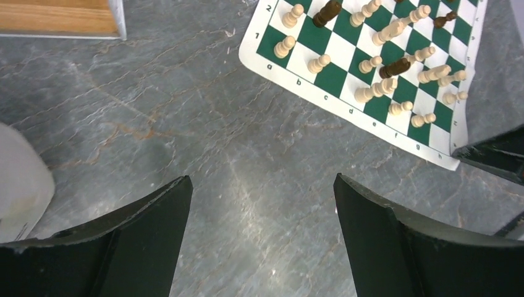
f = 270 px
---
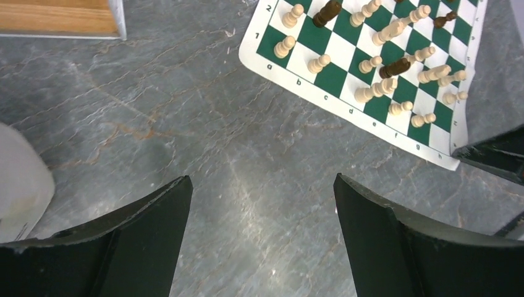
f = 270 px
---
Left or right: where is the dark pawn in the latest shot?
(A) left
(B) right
B

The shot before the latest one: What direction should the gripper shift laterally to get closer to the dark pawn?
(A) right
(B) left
A

